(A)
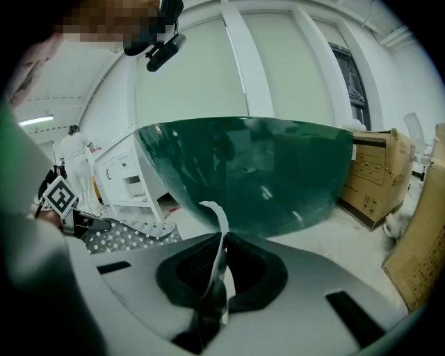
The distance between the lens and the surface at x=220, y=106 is 1007mm.
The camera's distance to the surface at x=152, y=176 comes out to 754mm.
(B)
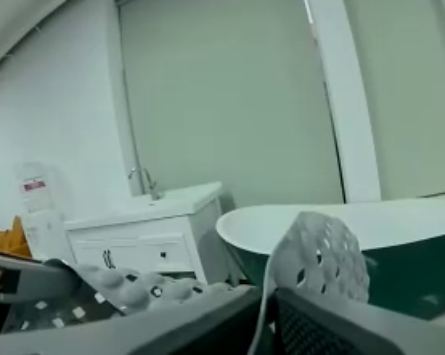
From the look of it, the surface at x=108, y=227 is 1398mm from the camera.
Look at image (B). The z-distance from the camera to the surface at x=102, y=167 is 1949mm.
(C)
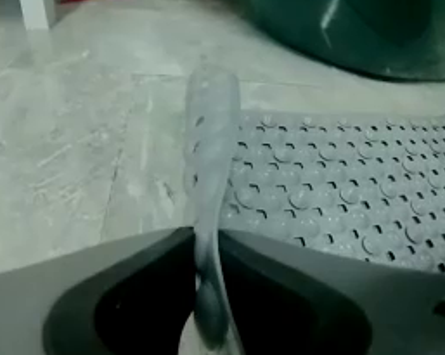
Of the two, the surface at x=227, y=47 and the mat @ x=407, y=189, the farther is the surface at x=227, y=47.
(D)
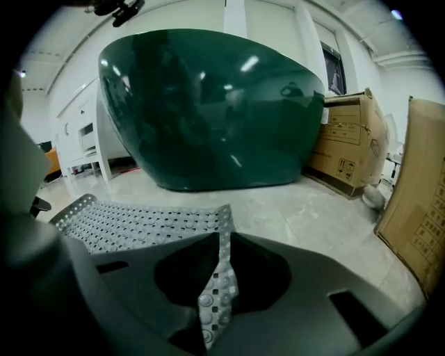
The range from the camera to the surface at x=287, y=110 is 259mm.
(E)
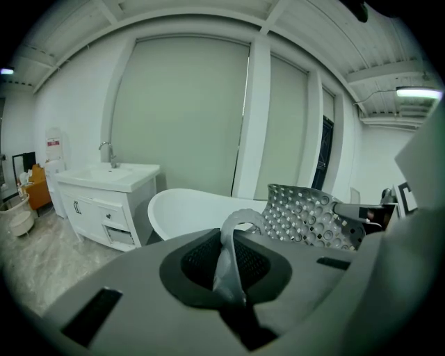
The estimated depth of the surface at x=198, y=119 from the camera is 1007mm.
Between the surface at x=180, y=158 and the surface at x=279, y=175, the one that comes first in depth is the surface at x=180, y=158.
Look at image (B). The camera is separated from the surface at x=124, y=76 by 1912mm.
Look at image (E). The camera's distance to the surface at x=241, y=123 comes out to 1097mm.
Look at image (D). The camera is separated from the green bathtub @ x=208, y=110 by 237mm.
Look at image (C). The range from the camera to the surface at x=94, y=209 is 209mm.
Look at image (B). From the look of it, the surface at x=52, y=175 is 2172mm from the camera.
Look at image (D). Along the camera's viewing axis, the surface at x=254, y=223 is 266mm out.
